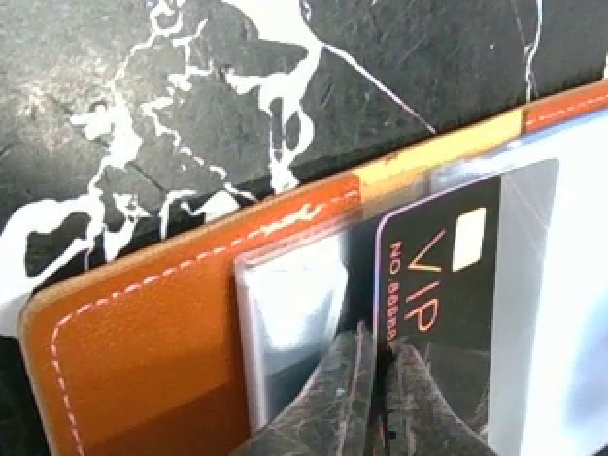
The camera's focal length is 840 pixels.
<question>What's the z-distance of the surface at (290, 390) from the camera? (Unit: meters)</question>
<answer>0.145</answer>
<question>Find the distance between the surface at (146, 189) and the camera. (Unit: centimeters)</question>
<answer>12.4</answer>
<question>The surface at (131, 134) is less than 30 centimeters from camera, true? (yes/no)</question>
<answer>Yes</answer>
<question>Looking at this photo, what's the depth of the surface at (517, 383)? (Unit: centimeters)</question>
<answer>18.4</answer>
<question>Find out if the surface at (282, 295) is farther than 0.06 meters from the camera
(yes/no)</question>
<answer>Yes</answer>
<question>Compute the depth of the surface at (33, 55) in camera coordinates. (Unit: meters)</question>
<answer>0.109</answer>
